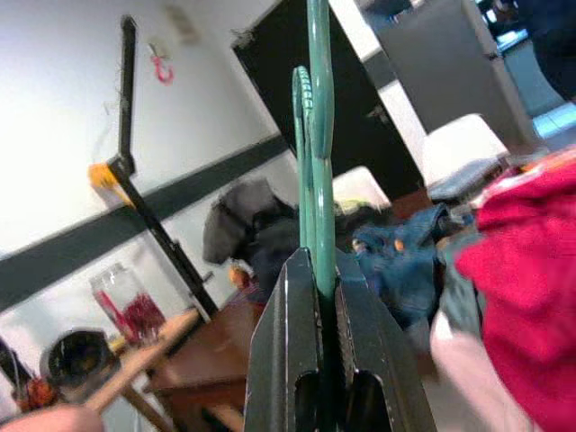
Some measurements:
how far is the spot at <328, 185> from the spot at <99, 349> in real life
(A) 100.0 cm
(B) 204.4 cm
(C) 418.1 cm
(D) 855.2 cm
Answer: (A) 100.0 cm
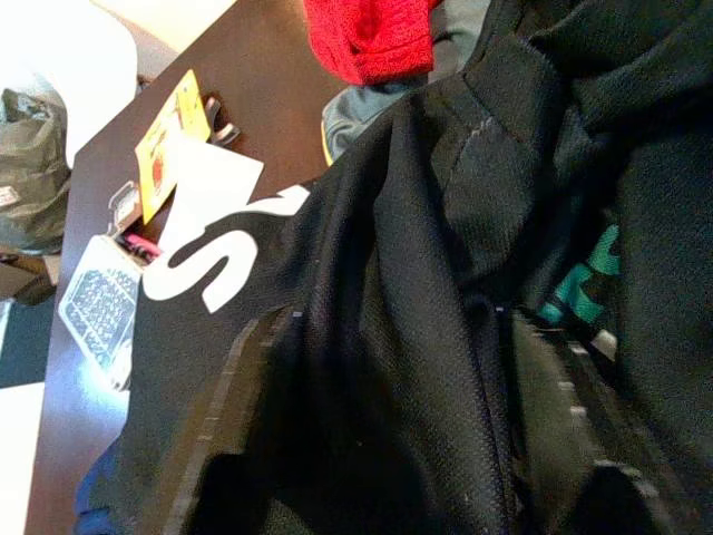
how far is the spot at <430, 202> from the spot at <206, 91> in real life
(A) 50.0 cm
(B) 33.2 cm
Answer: (A) 50.0 cm
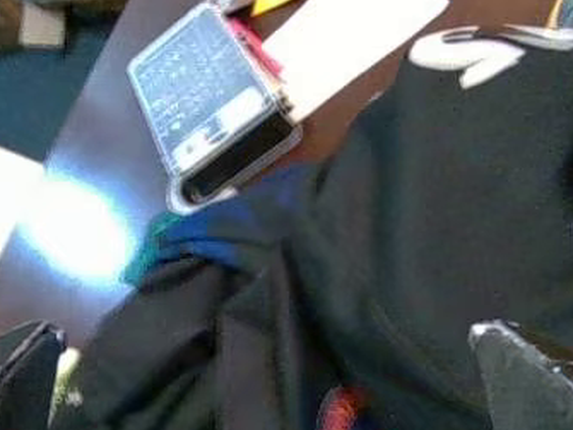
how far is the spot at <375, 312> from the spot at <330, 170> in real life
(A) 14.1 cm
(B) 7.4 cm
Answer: (B) 7.4 cm
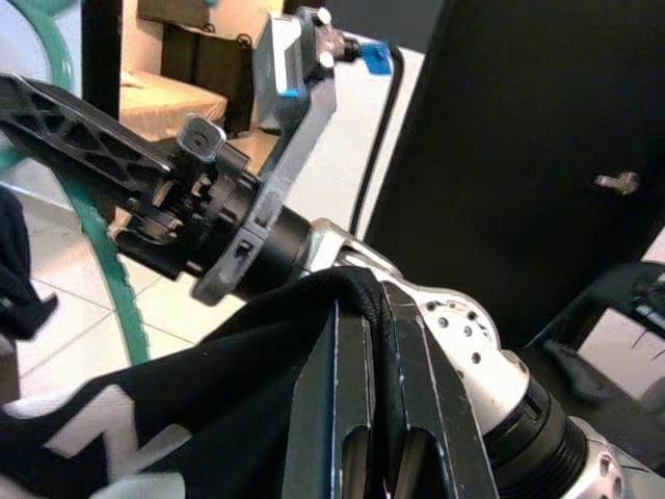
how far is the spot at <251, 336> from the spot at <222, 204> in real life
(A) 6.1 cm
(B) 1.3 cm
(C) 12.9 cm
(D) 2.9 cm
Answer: (A) 6.1 cm
